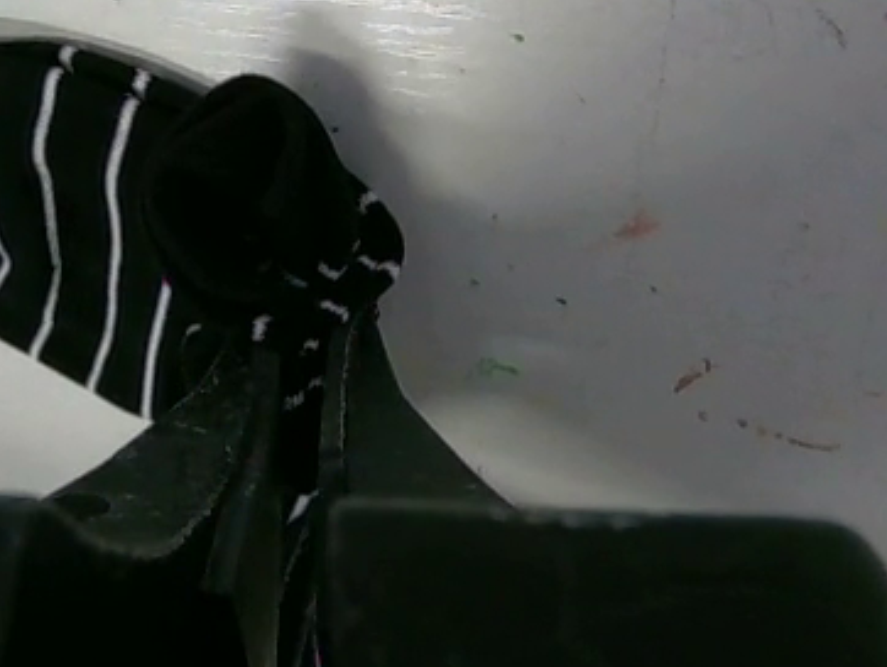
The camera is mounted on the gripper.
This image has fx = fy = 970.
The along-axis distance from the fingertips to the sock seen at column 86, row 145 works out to 24 mm.
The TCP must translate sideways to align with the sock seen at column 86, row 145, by 36 mm left.
